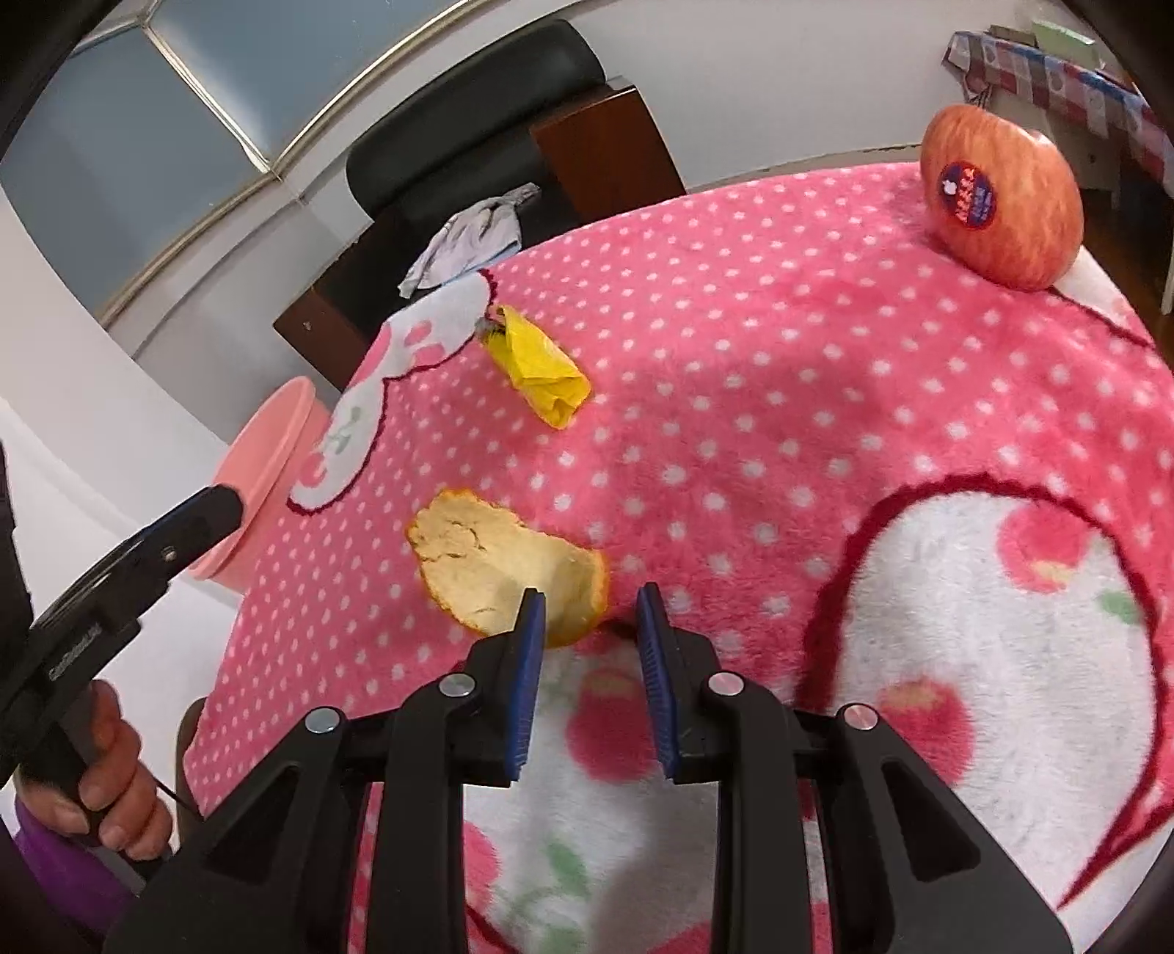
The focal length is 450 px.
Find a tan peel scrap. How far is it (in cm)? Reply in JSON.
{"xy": [478, 555], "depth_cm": 14.7}
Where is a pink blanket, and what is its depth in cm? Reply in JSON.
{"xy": [894, 475], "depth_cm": 10.9}
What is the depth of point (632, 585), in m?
0.13
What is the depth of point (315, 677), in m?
0.17
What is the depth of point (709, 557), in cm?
12.6
